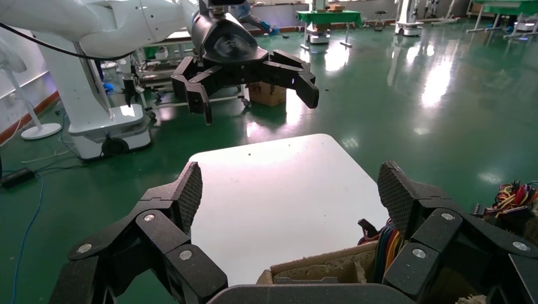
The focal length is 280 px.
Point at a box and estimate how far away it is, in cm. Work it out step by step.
Position in the image: (268, 94)
Endpoints: (249, 90), (286, 99)
Span in pixels = √((286 − 249)² + (99 − 90)²) = 38 px
Physical span ≈ 42.1 cm
Depth = focal length × physical span / span in pixels = 280 × 42.1 / 38 = 310.2 cm
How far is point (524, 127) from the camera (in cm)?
237.2
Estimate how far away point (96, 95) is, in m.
1.911
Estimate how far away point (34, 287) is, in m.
1.296
